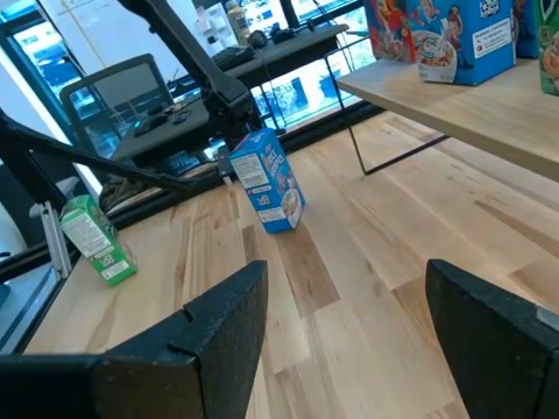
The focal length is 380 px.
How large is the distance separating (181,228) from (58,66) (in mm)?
3438

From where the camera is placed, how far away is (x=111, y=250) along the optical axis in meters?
0.56

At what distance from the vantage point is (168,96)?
1752mm

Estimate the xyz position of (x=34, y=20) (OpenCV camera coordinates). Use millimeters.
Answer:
(-1966, -1527, 3232)

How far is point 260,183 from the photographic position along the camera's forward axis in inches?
18.94

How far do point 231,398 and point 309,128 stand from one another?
0.77 m

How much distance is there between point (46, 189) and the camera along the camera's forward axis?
0.74m

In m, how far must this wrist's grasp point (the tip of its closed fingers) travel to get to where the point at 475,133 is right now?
0.17

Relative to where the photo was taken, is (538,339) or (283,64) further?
(283,64)

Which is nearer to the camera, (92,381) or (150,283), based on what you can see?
(92,381)

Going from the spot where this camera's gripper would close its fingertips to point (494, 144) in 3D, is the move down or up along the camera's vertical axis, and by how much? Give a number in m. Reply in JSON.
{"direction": "up", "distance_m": 0.056}

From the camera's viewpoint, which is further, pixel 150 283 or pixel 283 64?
pixel 283 64

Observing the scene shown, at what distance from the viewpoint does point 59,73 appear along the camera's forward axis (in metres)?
3.41

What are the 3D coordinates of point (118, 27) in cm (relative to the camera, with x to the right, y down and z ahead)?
(-131.8, -150.3, 323.6)

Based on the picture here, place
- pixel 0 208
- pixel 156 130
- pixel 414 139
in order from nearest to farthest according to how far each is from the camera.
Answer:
pixel 414 139, pixel 156 130, pixel 0 208

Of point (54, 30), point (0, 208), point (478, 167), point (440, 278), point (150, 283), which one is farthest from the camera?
point (0, 208)

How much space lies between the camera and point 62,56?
10.994 ft

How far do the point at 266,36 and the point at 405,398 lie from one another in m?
1.44

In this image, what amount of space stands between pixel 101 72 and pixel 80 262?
4.298ft

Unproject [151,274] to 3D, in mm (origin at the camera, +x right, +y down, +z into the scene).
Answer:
(-183, 94, 568)

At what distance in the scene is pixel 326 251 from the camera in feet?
1.44

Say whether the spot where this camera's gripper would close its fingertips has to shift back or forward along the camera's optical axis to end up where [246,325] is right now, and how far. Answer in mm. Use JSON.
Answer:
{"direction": "back", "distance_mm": 23}

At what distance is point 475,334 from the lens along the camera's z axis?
0.07m

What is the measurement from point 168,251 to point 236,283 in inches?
21.55

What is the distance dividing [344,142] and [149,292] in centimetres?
42.1

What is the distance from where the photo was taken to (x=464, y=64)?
28.1 cm

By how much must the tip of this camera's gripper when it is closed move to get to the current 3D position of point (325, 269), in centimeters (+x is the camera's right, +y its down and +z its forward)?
(3.0, 4.7, 30.5)
